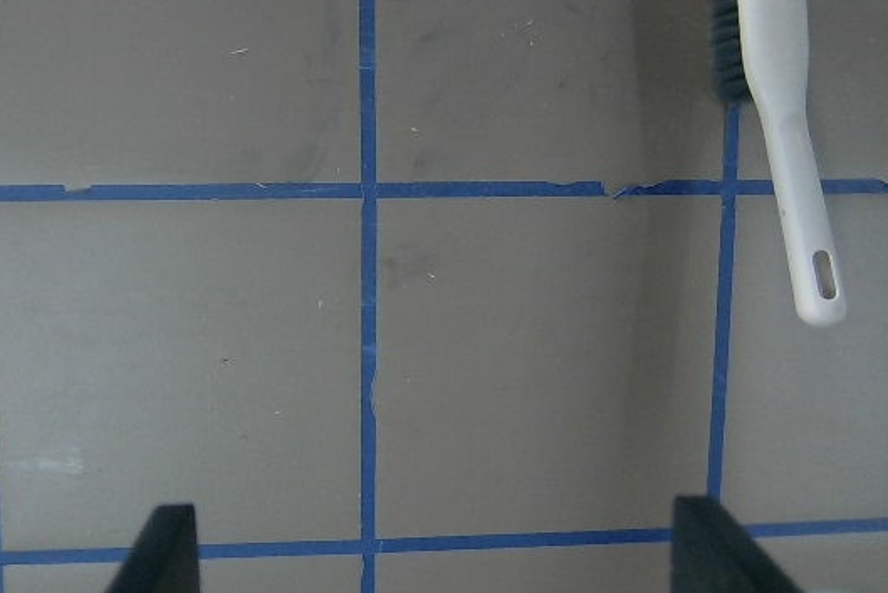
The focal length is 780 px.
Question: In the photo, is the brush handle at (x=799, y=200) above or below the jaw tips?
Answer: In the photo, the brush handle at (x=799, y=200) is above the jaw tips.

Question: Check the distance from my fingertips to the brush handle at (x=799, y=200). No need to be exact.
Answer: Around 38 cm to the brush handle at (x=799, y=200).

